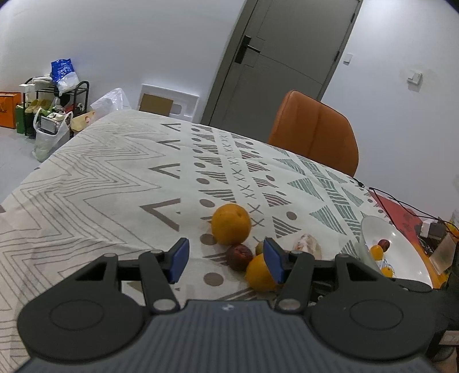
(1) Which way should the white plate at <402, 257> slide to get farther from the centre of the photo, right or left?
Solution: Right.
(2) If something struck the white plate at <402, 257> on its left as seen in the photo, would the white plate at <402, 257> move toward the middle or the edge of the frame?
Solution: The edge.
